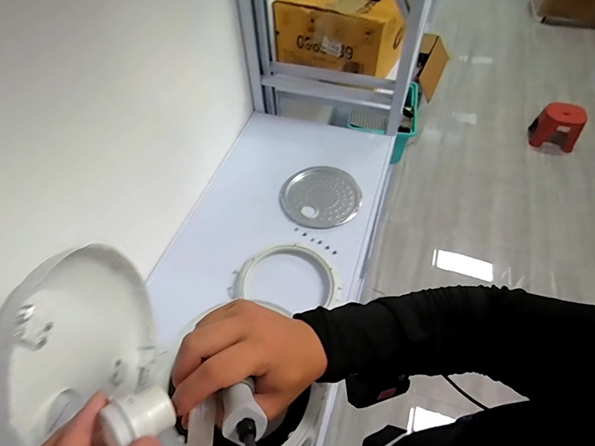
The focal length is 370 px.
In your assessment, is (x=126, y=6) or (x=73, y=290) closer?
(x=73, y=290)

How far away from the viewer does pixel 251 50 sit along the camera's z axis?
0.97 meters

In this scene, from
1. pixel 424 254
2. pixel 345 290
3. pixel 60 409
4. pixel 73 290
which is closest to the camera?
pixel 60 409

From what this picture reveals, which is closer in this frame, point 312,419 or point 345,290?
point 312,419

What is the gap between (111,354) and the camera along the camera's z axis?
0.42 meters

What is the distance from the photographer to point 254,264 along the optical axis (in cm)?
73.6

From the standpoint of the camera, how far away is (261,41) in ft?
3.21

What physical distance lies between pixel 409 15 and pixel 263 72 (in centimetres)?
42.2

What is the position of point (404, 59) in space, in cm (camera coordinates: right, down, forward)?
(26.8, -41.0, 92.5)

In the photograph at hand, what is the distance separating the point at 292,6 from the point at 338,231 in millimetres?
687

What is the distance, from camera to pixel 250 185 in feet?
3.06

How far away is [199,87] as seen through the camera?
2.899 ft

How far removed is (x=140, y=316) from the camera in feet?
1.51

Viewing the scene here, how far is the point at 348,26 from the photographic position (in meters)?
1.03

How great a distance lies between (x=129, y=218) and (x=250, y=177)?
31.5 centimetres

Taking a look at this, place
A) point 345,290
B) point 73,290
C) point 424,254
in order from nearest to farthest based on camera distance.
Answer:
point 73,290, point 345,290, point 424,254

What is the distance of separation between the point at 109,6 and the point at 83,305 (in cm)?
64.3

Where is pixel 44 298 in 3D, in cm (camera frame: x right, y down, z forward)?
(-23.2, 7.0, 34.0)

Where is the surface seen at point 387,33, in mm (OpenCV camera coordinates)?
(273, -574, 1112)

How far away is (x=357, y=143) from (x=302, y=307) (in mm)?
539

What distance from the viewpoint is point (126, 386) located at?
17.28 inches

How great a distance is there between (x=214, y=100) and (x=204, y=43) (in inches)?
5.08

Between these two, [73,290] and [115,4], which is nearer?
[73,290]
